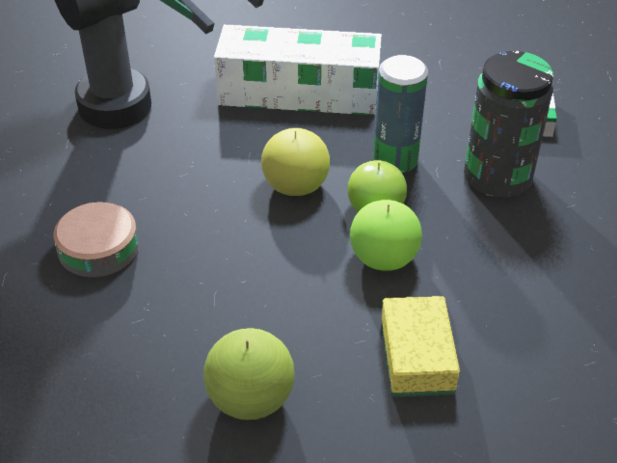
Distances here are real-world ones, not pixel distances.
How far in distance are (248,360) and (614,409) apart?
34.2 cm

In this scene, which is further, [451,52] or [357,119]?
[451,52]

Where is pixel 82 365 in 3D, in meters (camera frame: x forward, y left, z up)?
(0.896, 0.216, -0.128)

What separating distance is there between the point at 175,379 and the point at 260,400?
11.3 cm

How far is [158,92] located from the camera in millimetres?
1206

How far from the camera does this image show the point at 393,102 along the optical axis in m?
1.019

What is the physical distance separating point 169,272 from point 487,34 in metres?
0.601

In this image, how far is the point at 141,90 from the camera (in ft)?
3.773

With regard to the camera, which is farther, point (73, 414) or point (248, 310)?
point (248, 310)

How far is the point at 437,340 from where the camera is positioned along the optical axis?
874 mm

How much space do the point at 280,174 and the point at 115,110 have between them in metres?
0.242

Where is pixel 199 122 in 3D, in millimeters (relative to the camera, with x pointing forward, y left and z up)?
(1162, 136, 136)

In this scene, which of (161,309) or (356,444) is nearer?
(356,444)

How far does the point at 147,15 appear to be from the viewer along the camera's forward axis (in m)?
1.335

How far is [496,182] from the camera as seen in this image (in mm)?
1044

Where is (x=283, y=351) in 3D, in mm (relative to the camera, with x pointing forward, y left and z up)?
(830, 22, -106)

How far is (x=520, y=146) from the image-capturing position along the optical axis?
1006mm

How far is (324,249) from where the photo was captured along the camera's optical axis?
39.64 inches

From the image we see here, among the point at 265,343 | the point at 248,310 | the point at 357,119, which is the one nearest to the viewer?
the point at 265,343

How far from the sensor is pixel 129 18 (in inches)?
52.32

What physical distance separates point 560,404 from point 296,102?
0.507 metres

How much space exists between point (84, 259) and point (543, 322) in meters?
0.467

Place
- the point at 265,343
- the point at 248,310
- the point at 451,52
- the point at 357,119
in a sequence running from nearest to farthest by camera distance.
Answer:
the point at 265,343 → the point at 248,310 → the point at 357,119 → the point at 451,52
